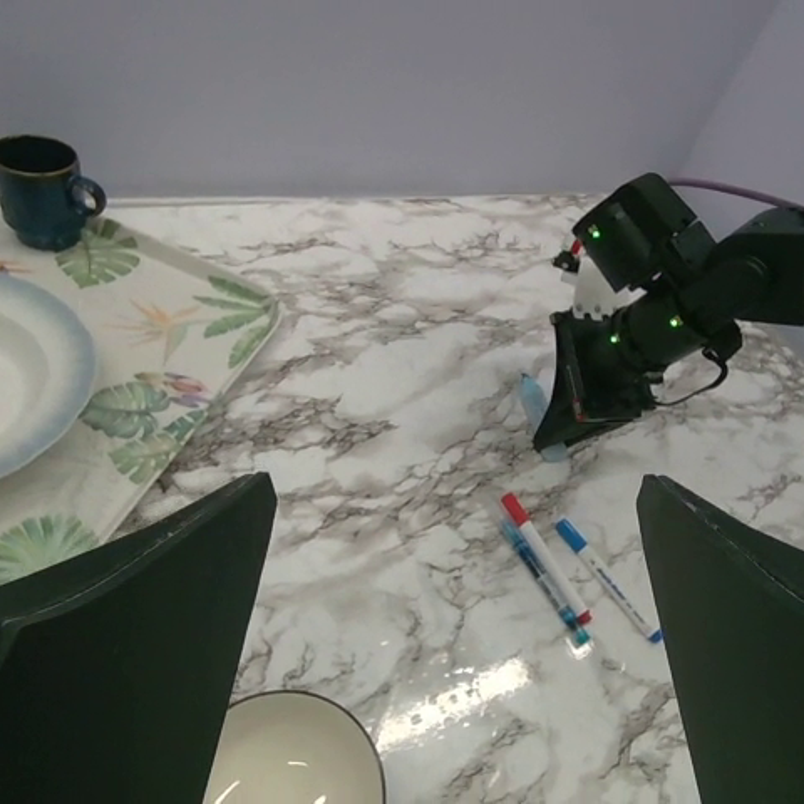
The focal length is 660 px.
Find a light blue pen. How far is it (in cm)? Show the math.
Pixel: (566, 528)
Edge pixels: (559, 520), (659, 642)
Apparent size = sqrt((659 - 559)^2 + (642 - 520)^2) = 158 px
Real size ≈ 12.4 cm
Distance = focal length * real size / apparent size = 660 * 12.4 / 158 = 51.8 cm
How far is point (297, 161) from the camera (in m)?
0.73
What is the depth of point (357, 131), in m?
0.73
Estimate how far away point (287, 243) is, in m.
0.69
